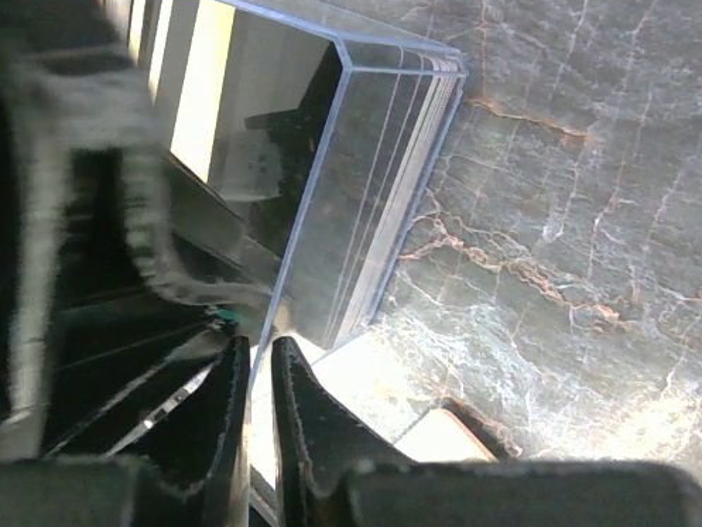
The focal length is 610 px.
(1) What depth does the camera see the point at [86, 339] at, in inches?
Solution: 4.3
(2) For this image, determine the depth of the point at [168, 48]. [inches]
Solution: 8.4
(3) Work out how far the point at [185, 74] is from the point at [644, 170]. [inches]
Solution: 5.8
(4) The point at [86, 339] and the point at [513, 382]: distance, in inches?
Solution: 4.7
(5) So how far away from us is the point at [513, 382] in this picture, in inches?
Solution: 7.1
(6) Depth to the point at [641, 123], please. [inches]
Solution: 5.9
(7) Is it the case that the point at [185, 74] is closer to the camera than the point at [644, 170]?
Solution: No.
